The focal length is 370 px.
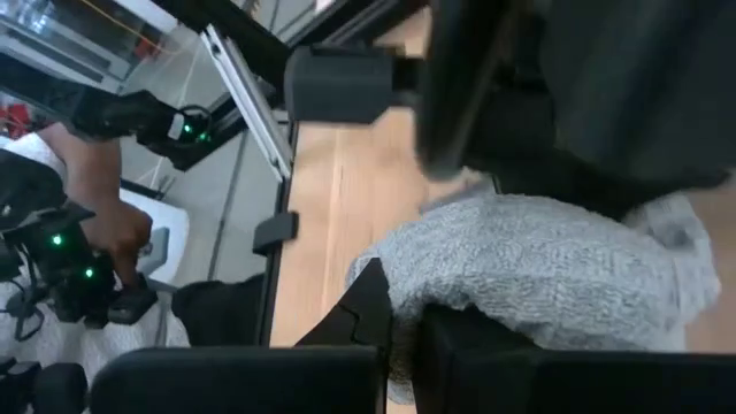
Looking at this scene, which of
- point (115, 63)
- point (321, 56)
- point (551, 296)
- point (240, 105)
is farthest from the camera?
point (115, 63)

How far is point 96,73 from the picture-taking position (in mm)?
4239

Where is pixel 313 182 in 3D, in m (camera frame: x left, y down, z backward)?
(0.047, -0.023, -0.327)

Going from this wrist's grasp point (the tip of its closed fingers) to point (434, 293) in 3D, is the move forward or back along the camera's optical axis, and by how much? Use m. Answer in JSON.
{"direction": "back", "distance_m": 0.034}

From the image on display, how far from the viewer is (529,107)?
11.2cm

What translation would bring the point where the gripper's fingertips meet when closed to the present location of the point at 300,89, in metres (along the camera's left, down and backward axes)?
(0.031, -0.056, -0.006)

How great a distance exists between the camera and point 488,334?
0.06 metres

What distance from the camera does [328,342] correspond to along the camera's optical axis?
0.06 meters

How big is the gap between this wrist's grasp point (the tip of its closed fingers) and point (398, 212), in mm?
142

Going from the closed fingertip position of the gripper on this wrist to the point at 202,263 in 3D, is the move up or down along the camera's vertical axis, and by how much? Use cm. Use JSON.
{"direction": "down", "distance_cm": 31.5}

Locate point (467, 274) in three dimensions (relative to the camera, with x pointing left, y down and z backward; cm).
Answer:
(-2.0, 1.3, -7.4)

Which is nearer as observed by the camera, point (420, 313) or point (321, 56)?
point (420, 313)

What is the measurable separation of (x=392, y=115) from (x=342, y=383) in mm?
268

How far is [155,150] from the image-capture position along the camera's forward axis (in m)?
0.52

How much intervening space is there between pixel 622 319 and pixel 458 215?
3.9 centimetres

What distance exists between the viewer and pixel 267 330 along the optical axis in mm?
298

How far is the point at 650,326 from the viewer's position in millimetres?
75

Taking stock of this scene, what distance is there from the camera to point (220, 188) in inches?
97.44

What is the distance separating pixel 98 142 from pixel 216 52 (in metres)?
0.25

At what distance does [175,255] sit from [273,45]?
248.5cm

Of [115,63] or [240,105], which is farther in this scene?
[115,63]

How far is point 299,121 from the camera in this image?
12.4 centimetres

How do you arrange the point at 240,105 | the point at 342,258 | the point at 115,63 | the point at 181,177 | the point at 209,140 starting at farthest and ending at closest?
1. the point at 115,63
2. the point at 181,177
3. the point at 209,140
4. the point at 240,105
5. the point at 342,258

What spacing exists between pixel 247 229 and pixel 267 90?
5.664ft

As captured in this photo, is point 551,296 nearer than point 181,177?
Yes

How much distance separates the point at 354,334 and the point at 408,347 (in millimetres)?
23

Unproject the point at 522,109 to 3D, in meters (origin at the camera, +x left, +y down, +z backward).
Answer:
(-0.047, -0.030, -0.112)
